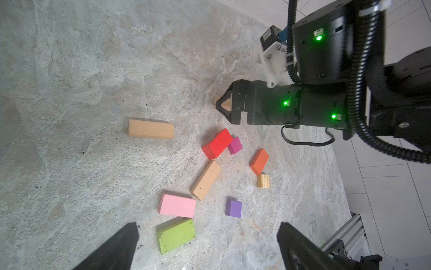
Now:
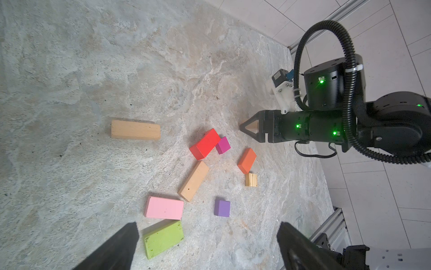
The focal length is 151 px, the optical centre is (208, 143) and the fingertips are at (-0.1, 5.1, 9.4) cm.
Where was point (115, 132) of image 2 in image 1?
[132, 131]
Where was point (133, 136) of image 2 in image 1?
[148, 134]
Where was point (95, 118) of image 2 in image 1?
[114, 117]
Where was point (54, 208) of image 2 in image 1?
[77, 201]
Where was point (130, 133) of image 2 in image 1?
[146, 132]
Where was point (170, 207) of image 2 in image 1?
[183, 205]
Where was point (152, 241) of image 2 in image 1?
[165, 237]
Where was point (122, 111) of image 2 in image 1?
[139, 111]
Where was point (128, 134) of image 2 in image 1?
[144, 133]
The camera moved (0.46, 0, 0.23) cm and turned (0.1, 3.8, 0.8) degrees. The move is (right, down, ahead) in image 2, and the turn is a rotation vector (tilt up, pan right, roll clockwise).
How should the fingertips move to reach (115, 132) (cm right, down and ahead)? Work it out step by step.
In image 1: (132, 131)
Lens distortion: small
With the camera's turn undone = (132, 131) rotated by (-0.1, -3.8, -0.8) degrees = (119, 132)
Disparity in x = 119 - 115 = 4 px, too small to triangulate
Depth by eye: about 23.2 cm
Right of the camera = (x - centre x) * depth / focal length = (115 - 208) * 23.2 / 151 = -14.3 cm
Down from the camera = (y - centre y) * depth / focal length = (132 - 143) * 23.2 / 151 = -1.7 cm
From the fingertips = (right, down, depth) - fingertips = (-14.3, -1.7, 23.2) - (-0.1, 5.1, 9.4) = (-14.2, -6.8, 13.8) cm
Would closing now pinch that exact spot? no
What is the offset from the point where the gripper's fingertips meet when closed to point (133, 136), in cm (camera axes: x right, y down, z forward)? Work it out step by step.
In image 1: (148, 134)
Lens distortion: small
With the camera's turn undone = (148, 134) rotated by (-0.1, -3.8, -0.8) degrees = (136, 135)
Disparity in x = 136 - 133 = 3 px, too small to triangulate
Depth by eye: about 24.6 cm
Right of the camera = (x - centre x) * depth / focal length = (133 - 208) * 24.6 / 151 = -12.2 cm
Down from the camera = (y - centre y) * depth / focal length = (136 - 143) * 24.6 / 151 = -1.1 cm
From the fingertips = (right, down, depth) - fingertips = (-12.2, -1.1, 24.6) - (-0.1, 5.1, 9.4) = (-12.1, -6.2, 15.2) cm
Would closing now pinch that exact spot? no
